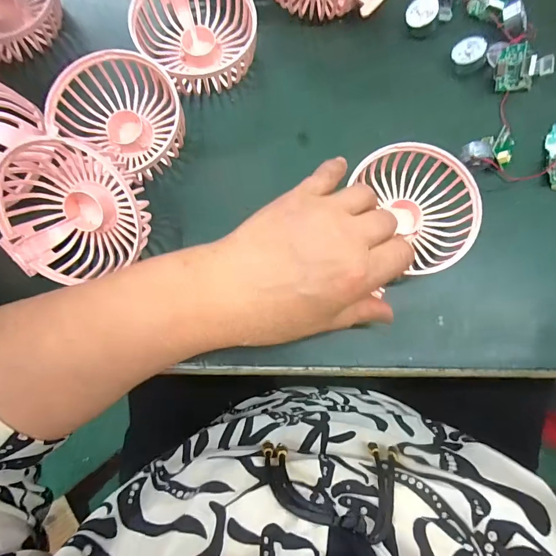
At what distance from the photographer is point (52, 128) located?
248 mm

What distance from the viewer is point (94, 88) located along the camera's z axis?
27.2 centimetres

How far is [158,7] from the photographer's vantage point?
0.921ft

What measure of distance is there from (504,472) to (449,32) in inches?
13.77

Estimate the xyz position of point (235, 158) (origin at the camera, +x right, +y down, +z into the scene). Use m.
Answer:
(-0.033, -0.092, 0.282)

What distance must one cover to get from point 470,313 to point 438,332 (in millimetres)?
28

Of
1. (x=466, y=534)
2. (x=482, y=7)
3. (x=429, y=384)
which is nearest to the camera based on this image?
(x=466, y=534)

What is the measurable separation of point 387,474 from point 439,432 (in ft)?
0.286

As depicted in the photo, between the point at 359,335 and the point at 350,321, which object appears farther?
the point at 359,335

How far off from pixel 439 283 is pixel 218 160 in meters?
0.192

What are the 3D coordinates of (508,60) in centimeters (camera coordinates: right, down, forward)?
(17.8, -16.8, 28.0)

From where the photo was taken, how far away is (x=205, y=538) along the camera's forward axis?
7.69 inches

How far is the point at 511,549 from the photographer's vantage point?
19.9 centimetres

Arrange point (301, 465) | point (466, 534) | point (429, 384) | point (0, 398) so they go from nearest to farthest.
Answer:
1. point (0, 398)
2. point (466, 534)
3. point (301, 465)
4. point (429, 384)

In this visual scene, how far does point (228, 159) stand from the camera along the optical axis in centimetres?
28.2

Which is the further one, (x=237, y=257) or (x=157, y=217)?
(x=157, y=217)

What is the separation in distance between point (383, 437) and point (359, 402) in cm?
9.2

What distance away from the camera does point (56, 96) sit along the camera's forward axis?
255 mm

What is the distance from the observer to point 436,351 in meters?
0.257

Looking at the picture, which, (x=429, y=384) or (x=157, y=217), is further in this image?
(x=429, y=384)

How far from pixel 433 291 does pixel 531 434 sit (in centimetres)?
35.7

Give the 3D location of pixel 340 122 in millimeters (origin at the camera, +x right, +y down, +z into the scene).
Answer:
(49, -122, 286)

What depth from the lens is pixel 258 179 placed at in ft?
0.908
